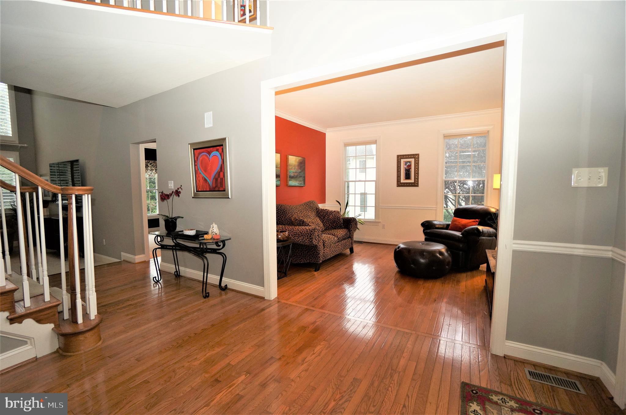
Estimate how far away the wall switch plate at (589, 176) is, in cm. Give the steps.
Edge pixels: (571, 177), (607, 177)
Physical size ≈ 24.0 cm
Size in the image = 607 - 571 = 36 px
Focal length ≈ 260 px
Depth = focal length · physical size / size in the image = 260 · 24.0 / 36 = 173.3 cm
